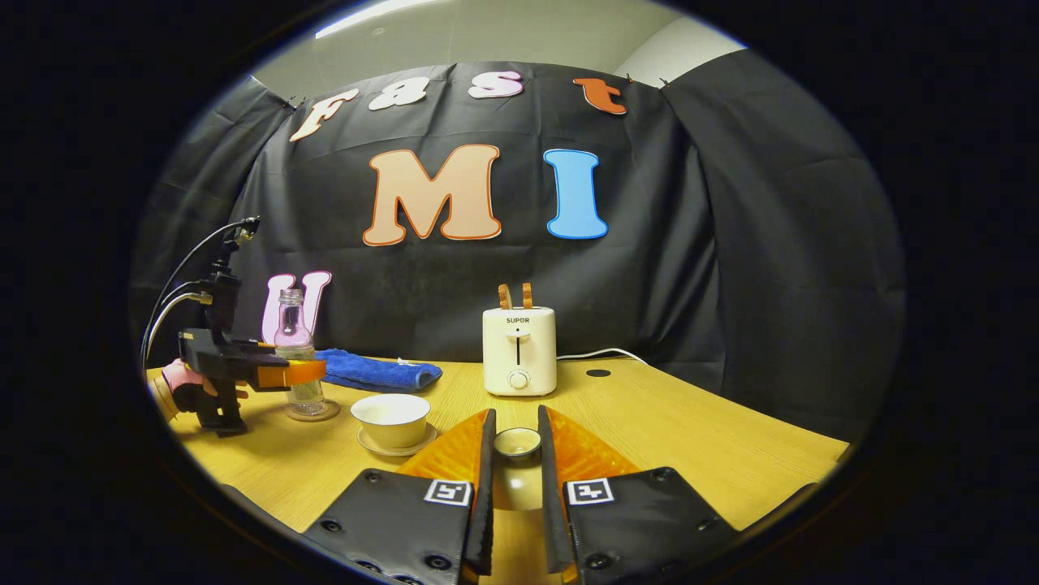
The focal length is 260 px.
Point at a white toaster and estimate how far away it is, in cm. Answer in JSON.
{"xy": [517, 327], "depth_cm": 46.6}
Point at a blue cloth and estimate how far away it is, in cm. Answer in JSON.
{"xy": [351, 370], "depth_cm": 44.8}
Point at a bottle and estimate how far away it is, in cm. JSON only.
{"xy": [301, 348], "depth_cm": 26.9}
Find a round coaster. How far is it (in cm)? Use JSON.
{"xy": [366, 441], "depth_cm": 22.1}
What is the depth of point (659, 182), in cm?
69.6
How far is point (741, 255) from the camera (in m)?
0.562
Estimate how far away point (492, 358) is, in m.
0.472
